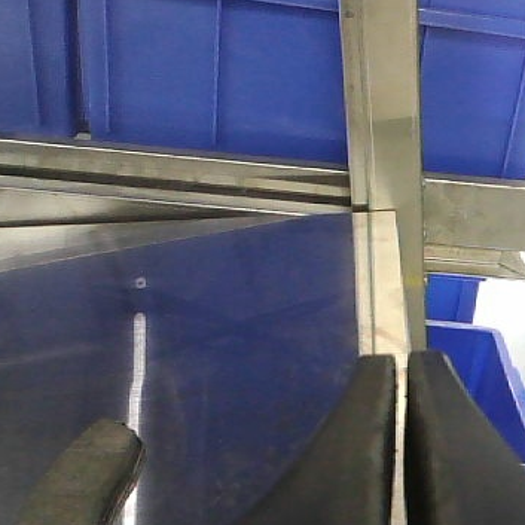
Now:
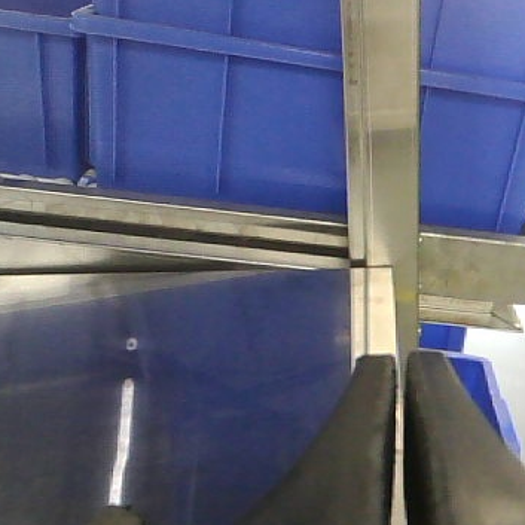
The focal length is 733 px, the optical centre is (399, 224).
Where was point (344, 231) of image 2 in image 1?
[345, 179]
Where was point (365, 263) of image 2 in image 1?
[367, 208]
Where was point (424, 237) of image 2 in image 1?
[428, 183]
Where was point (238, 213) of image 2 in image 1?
[237, 162]
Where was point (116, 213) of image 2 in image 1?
[112, 165]
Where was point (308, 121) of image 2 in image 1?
[306, 66]
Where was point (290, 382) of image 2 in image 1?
[292, 313]
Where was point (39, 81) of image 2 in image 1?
[30, 34]
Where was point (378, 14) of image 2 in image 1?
out of view
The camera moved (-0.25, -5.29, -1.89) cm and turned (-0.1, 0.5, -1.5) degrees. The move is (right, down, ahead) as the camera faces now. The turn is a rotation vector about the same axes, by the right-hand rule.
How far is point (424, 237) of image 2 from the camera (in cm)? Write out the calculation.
Same point in image 1: (428, 183)
Lens distortion: small
Without the rotation = (428, 183) rotated by (0.1, -0.5, 1.5) degrees = (423, 182)
Parallax in y = 182 - 237 = -55 px
Pixels from centre = 182 - 224 = -42 px
Depth = (focal length * move down - pixels from centre * move ahead) / parallax = (733 * (-5.29) - (-42) * (-1.89)) / (-55) = (-3877.57 - 79.38) / (-55) = -3956.95 / (-55) = 71.9 cm
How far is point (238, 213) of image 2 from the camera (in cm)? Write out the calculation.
Same point in image 1: (237, 162)
Lens distortion: small
Without the rotation = (237, 162) rotated by (0.1, -0.5, 1.5) degrees = (232, 156)
Parallax in y = 156 - 213 = -57 px
Pixels from centre = 156 - 224 = -68 px
Depth = (focal length * move down - pixels from centre * move ahead) / parallax = (733 * (-5.29) - (-68) * (-1.89)) / (-57) = (-3877.57 - 128.52) / (-57) = -4006.09 / (-57) = 70.3 cm
